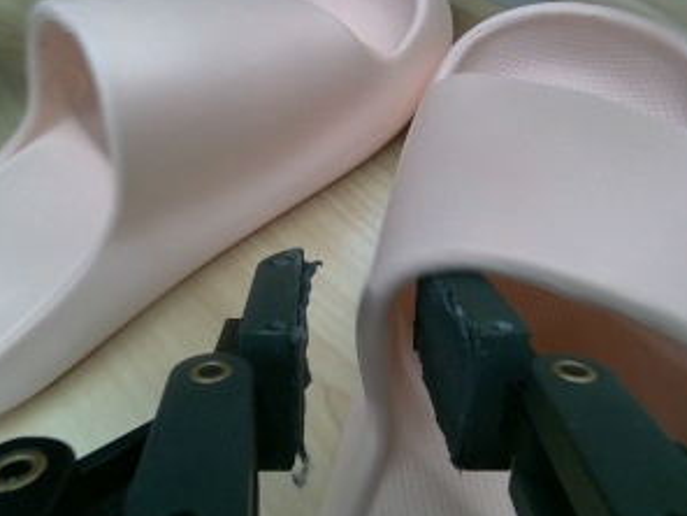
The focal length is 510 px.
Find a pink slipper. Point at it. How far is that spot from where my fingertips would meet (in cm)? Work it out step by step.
Where the fingertips would meet: pixel (361, 294), depth ≈ 11.2 cm
Pink slipper: pixel (219, 94), depth ≈ 14.8 cm
Forward = object depth − fingertip depth = 14.8 − 11.2 = 3.6 cm
Right of the fingertips ≈ -3.9 cm
Down from the fingertips ≈ -5.7 cm
Total distance = √(forward² + right² + down²) = √(3.6² + (-3.9)² + (-5.7)²) = 7.8 cm
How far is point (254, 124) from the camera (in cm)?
16.2
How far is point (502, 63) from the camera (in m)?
0.169
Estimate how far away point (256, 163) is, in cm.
17.4
